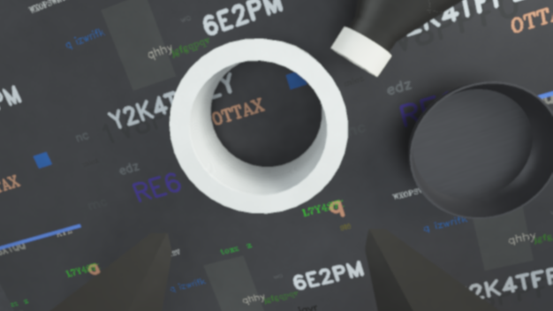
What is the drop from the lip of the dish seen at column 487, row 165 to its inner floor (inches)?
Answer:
0.6
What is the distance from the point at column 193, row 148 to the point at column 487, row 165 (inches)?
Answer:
7.4
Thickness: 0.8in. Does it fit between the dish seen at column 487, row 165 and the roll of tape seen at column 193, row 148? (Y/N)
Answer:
Y
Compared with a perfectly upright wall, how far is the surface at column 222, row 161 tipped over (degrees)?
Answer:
0
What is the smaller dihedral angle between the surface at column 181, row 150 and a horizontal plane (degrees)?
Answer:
0
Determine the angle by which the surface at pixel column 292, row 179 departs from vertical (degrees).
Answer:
0
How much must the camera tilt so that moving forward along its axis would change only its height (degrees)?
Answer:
18
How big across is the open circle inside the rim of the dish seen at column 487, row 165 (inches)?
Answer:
3.3
